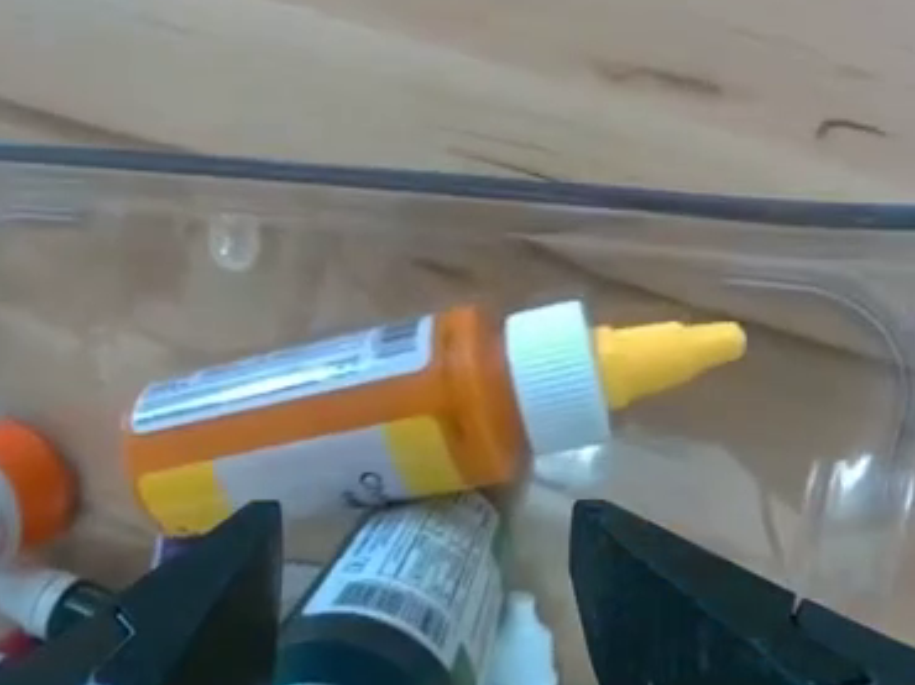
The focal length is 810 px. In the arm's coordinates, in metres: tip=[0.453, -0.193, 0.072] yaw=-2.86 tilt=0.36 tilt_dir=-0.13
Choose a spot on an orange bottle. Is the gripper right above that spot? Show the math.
Orange bottle: at (347, 424)
Spot straight below the gripper: (496, 467)
Offset right in the picture ~ -0.027 m
Offset up in the picture ~ 0.007 m
Picture right, in the arm's axes = (cos(yaw), sin(yaw)) = (cos(-2.86), sin(-2.86)) = (-0.961, -0.278)
Picture up, in the arm's axes = (-sin(yaw), cos(yaw)) = (0.278, -0.961)
Move = offset right * picture right + offset up * picture up = -0.027 * (-0.961, -0.278) + 0.007 * (0.278, -0.961) = (0.028, 0.001) m
Goal = tip + move = (0.453, -0.193) + (0.028, 0.001) = (0.481, -0.192) m
Length of the move = sqrt(0.028**2 + 0.001**2) = 0.028 m
Lined up (within 0.02 m)? 0.028 >= 0.02, so no
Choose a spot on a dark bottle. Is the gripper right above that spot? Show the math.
Dark bottle: at (384, 634)
Spot straight below the gripper: (496, 467)
Offset right in the picture ~ -0.010 m
Offset up in the picture ~ -0.018 m
Picture right, in the arm's axes = (cos(yaw), sin(yaw)) = (cos(-2.86), sin(-2.86)) = (-0.961, -0.278)
Picture up, in the arm's axes = (-sin(yaw), cos(yaw)) = (0.278, -0.961)
Move = offset right * picture right + offset up * picture up = -0.010 * (-0.961, -0.278) + (-0.018) * (0.278, -0.961) = (0.005, 0.020) m
Goal = tip + move = (0.453, -0.193) + (0.005, 0.020) = (0.458, -0.173) m
Length of the move = sqrt(0.005**2 + 0.020**2) = 0.021 m
Lined up (within 0.02 m)? 0.021 >= 0.02, so no
